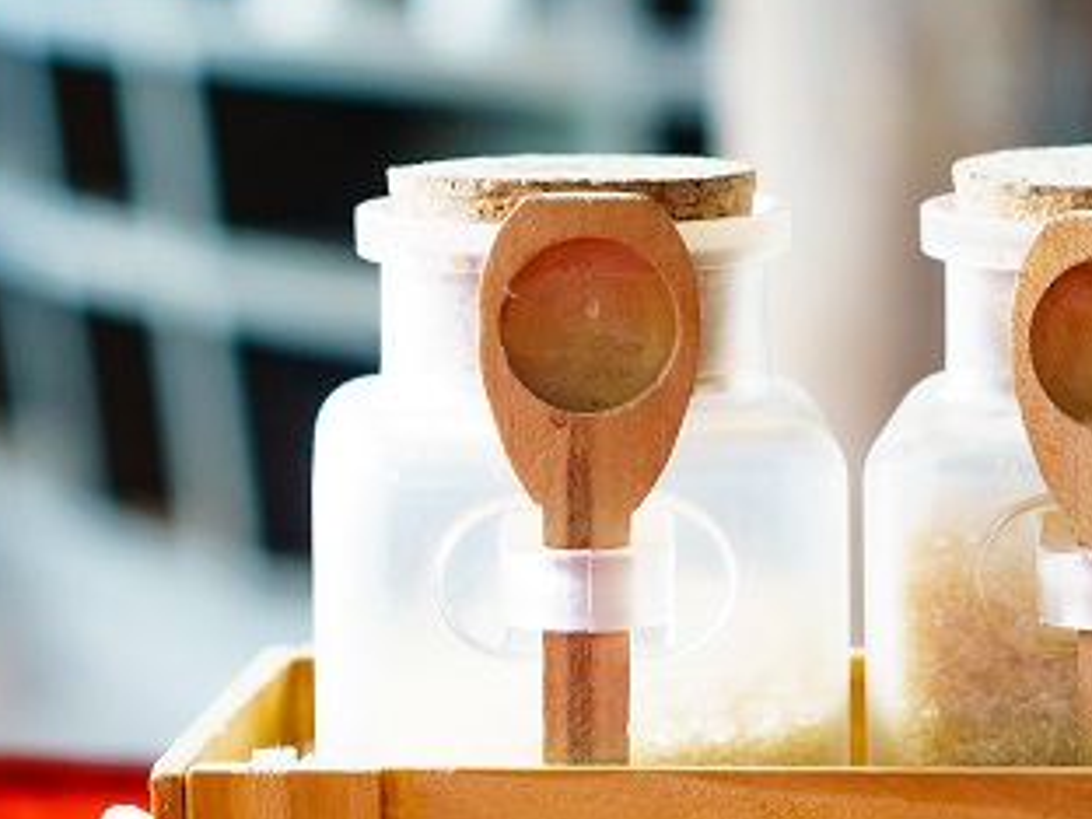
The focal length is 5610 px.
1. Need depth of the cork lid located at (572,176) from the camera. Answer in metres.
About 0.693 metres from the camera.
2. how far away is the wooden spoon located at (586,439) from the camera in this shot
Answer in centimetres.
It's 67.3 centimetres away.
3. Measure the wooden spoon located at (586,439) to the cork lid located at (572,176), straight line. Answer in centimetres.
I get 3.9 centimetres.
